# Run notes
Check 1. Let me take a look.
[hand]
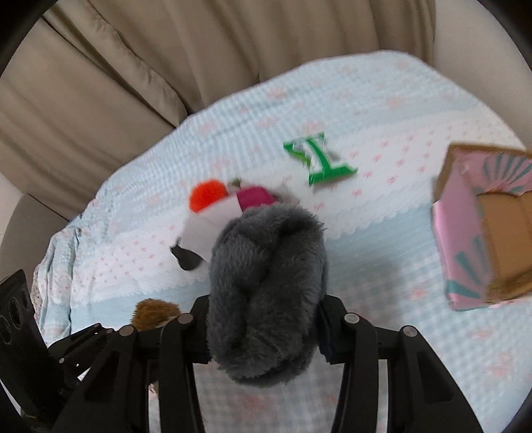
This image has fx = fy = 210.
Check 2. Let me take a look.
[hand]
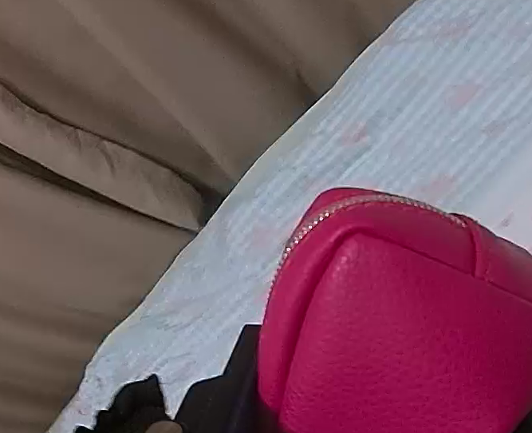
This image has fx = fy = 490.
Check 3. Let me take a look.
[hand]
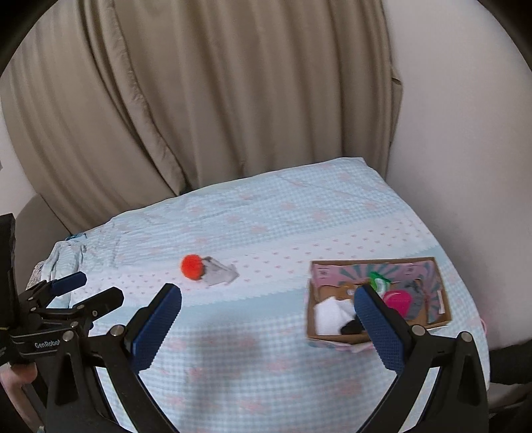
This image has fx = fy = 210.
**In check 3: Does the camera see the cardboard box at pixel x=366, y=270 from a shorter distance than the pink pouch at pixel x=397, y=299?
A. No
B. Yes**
A.

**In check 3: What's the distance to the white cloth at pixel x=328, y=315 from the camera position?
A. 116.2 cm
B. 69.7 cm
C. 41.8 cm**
C.

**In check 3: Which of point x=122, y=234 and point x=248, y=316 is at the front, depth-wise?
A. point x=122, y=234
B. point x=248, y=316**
B.

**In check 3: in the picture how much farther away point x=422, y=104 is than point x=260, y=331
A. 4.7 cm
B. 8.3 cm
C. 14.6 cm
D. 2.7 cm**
B.

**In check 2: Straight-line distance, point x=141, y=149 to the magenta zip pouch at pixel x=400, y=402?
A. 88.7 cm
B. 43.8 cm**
A.

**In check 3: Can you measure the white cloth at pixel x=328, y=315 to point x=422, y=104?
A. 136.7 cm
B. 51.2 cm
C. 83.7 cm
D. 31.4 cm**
C.

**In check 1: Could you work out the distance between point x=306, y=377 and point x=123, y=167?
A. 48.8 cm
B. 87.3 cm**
B.

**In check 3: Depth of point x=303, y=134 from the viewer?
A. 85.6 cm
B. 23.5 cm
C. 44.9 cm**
A.

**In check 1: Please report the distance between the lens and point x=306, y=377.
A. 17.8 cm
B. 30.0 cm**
A.

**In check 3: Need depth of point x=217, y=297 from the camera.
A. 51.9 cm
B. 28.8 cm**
A.

